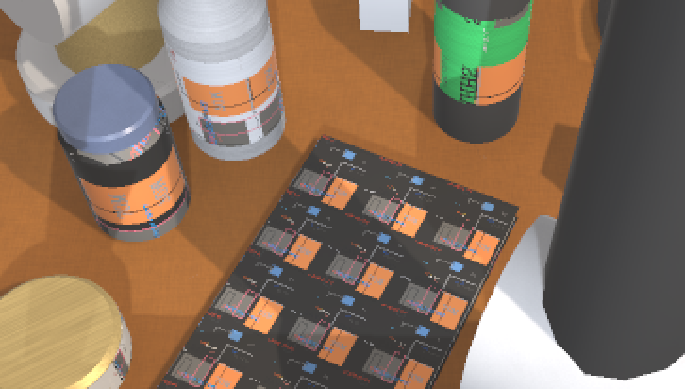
The camera is separated from the can at column 53, row 350 by 60.4 centimeters.
From the lens, the point at column 223, row 16 is about 62.7 centimeters away.
Going straight from the point at column 223, row 16 to the can at column 53, row 350 covers 21.6 centimeters.
The point at column 308, row 323 is more remote from the camera than the point at column 574, row 163 by 25.3 centimeters.
The distance between the lens and the point at column 40, row 46 is 74.5 centimeters.
Comparing the point at column 644, row 272 and the point at column 463, row 312, the more distant object is the point at column 463, row 312.
